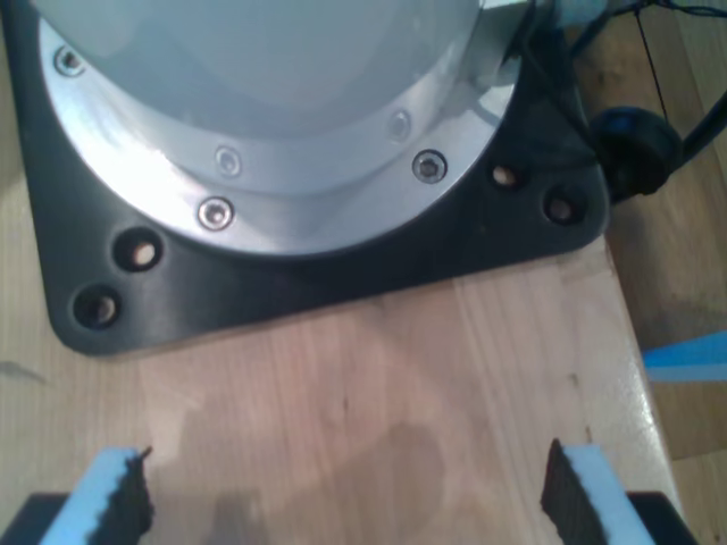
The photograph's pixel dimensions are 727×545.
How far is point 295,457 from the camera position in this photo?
17.6 centimetres

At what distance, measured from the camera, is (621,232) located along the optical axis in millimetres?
937

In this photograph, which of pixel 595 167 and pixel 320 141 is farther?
pixel 595 167

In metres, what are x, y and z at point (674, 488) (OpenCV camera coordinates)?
(0.078, 0.053, 0.176)

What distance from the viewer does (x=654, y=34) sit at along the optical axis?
956 millimetres

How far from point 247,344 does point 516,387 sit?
7.0cm

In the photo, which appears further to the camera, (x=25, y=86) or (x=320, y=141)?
(x=25, y=86)

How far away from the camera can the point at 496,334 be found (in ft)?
0.594

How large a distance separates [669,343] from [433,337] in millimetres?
828

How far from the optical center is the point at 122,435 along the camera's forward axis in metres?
0.176

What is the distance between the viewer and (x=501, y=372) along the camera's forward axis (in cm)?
18.0

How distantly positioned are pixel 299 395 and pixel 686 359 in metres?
0.692

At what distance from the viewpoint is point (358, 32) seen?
82mm

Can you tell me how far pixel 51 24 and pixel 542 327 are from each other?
136 mm

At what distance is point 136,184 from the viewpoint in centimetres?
16.6

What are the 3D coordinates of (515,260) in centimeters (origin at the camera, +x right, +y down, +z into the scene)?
(3.9, -0.4, 17.9)
